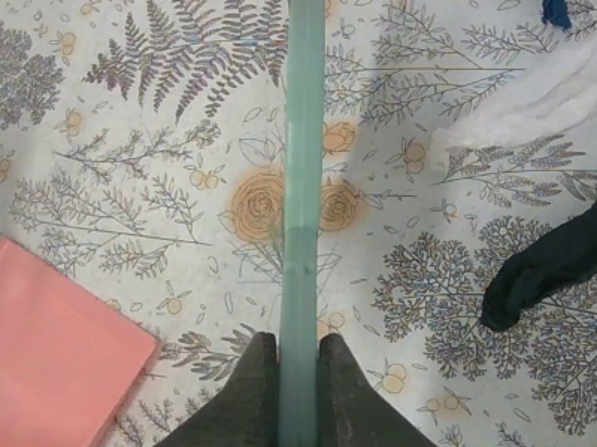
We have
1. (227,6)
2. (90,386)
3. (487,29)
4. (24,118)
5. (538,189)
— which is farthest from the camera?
(24,118)

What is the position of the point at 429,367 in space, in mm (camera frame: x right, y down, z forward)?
(65, 72, 316)

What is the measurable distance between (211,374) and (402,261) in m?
0.123

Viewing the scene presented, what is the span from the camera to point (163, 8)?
0.426 meters

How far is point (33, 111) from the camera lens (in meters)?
0.444

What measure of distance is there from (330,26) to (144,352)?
218 millimetres

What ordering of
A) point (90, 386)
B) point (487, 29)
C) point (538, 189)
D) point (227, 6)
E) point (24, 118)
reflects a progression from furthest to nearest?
point (24, 118) → point (227, 6) → point (90, 386) → point (487, 29) → point (538, 189)

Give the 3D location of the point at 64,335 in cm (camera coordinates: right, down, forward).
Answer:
(-14.4, 7.0, 39.4)

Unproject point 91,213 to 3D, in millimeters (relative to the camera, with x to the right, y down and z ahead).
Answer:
(-130, -6, 408)

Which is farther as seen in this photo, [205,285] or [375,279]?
[205,285]

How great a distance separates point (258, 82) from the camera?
38.8cm

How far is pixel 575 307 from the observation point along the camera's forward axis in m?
0.300

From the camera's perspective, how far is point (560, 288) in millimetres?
297

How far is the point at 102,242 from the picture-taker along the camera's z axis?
400mm

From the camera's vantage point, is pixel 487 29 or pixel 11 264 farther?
pixel 11 264

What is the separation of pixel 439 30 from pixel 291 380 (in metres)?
0.282

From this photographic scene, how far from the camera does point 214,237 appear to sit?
1.228ft

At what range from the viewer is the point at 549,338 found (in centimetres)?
30.1

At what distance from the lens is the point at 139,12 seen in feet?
1.417

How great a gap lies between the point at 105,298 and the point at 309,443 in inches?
11.77

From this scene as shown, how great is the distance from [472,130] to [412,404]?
0.460 feet

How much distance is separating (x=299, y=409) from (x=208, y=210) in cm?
26.9

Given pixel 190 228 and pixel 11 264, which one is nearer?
pixel 190 228
